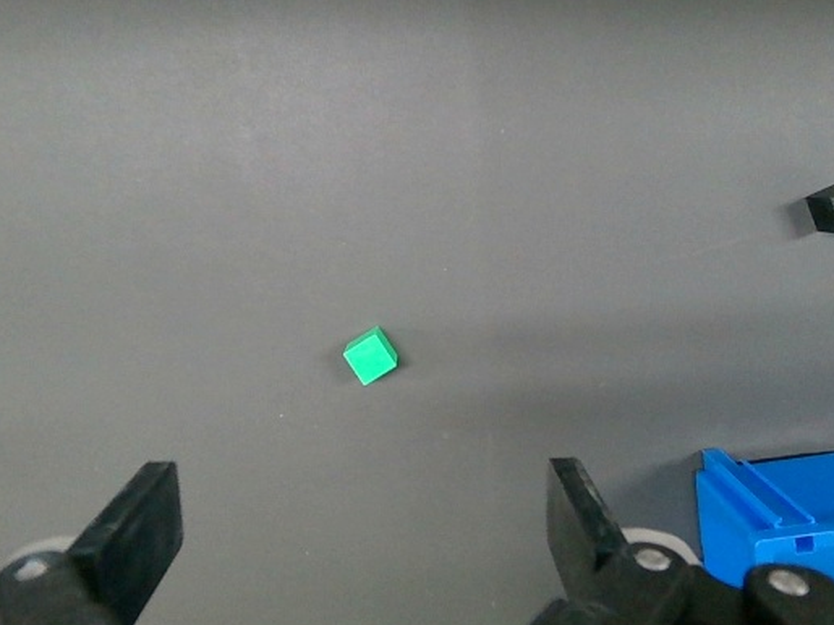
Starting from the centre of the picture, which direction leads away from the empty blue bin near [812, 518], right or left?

left

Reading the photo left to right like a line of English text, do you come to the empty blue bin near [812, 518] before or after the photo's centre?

after

